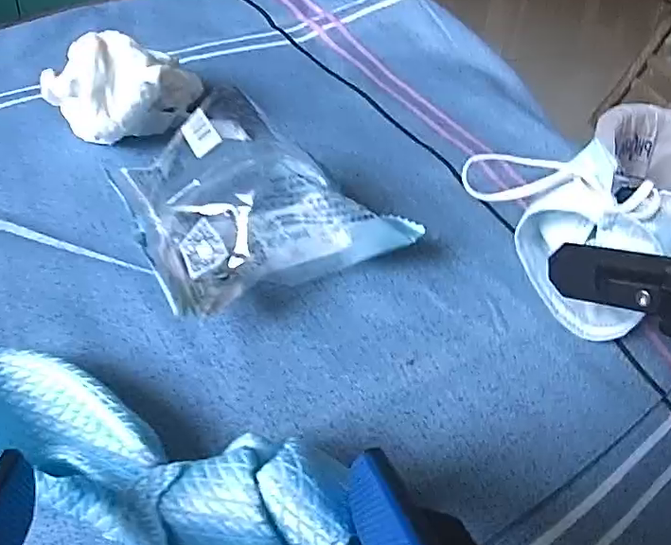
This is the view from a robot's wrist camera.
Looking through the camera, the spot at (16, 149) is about 9.5 inches away.
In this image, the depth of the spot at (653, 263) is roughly 6.7 inches.
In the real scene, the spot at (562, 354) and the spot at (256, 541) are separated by 5.5 inches, point to point.
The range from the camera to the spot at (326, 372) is 7.1 inches.
